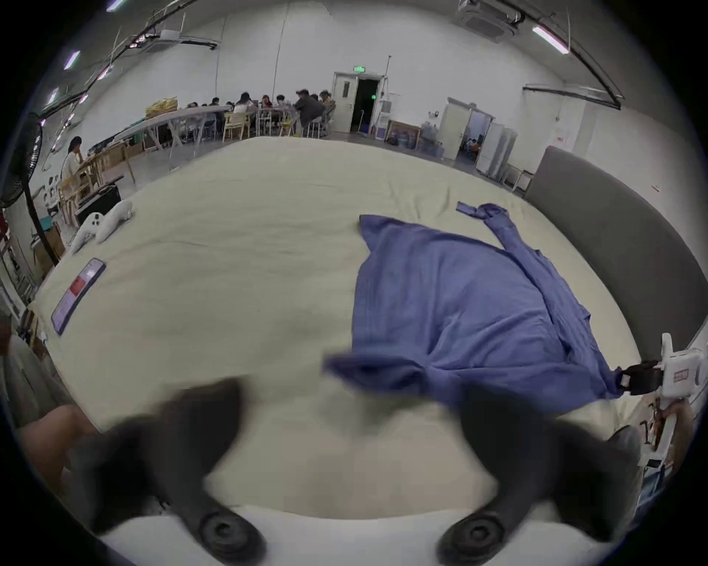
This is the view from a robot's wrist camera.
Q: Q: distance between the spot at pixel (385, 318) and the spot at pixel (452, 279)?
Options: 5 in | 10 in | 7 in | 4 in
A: 5 in
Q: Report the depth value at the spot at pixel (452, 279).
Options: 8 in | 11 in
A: 11 in
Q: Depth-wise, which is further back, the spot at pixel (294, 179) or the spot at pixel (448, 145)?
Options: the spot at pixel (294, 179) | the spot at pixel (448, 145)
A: the spot at pixel (448, 145)
